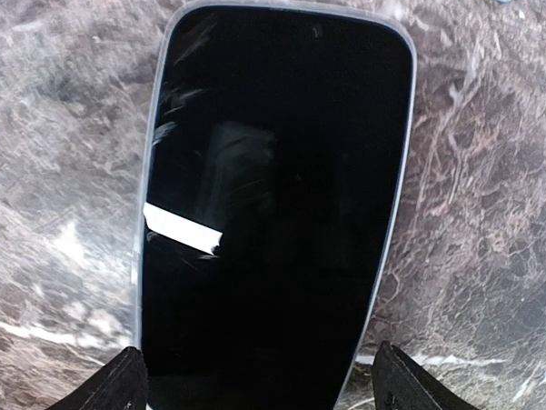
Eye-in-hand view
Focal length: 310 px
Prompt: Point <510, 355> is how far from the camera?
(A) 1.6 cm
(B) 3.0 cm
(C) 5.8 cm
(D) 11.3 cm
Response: (D) 11.3 cm

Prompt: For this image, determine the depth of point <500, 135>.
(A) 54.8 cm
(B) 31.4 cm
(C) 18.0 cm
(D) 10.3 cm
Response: (D) 10.3 cm

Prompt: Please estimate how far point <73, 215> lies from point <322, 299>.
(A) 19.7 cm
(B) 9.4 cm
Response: (B) 9.4 cm

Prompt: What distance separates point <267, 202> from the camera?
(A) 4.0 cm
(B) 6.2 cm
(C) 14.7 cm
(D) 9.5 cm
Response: (D) 9.5 cm

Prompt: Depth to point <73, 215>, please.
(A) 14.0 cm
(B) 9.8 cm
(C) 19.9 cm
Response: (B) 9.8 cm

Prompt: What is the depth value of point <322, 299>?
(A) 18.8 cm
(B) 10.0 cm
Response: (B) 10.0 cm

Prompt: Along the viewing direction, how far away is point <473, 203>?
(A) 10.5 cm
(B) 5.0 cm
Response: (A) 10.5 cm

